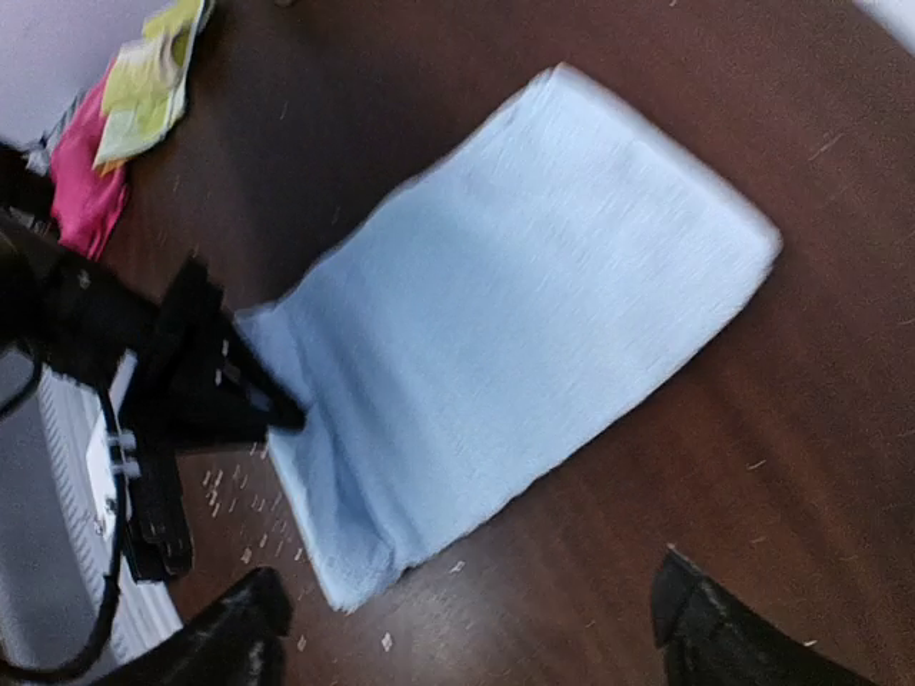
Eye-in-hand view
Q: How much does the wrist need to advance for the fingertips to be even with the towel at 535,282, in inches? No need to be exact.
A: 7 in.
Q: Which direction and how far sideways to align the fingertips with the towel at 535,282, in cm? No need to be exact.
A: 3 cm right.
